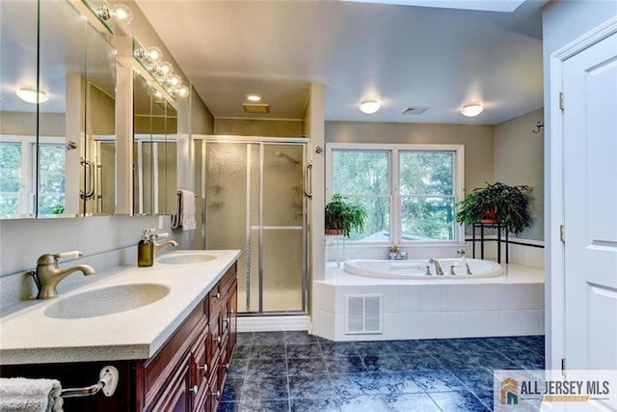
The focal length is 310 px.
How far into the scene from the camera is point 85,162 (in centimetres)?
132

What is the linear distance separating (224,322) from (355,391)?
99 cm

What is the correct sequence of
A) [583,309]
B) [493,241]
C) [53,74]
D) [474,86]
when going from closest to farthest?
[53,74], [583,309], [474,86], [493,241]

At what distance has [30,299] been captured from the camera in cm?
105

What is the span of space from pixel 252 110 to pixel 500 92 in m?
2.79

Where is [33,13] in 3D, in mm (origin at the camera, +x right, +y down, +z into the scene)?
(-948, -664, 1061)

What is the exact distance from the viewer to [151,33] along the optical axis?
6.90 feet

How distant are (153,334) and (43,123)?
2.83 ft

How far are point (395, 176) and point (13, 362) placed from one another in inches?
165

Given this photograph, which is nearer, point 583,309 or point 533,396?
point 583,309

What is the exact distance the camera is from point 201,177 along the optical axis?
3121 mm

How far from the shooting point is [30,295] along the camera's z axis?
1.06m

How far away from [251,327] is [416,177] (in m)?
3.02

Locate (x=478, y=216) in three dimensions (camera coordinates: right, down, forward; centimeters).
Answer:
(213, 13, 386)

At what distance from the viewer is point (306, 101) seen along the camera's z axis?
351 cm

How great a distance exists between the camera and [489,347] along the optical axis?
8.87 ft

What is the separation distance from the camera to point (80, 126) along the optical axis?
127cm

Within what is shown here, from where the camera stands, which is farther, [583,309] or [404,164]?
[404,164]

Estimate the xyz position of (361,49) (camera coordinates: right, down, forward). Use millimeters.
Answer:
(404, -1201, 2367)

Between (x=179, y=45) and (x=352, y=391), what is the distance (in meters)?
2.76

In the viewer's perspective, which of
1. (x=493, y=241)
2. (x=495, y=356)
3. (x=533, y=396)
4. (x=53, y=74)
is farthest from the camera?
(x=493, y=241)

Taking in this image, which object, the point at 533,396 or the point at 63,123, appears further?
the point at 533,396

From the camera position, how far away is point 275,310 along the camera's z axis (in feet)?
10.5
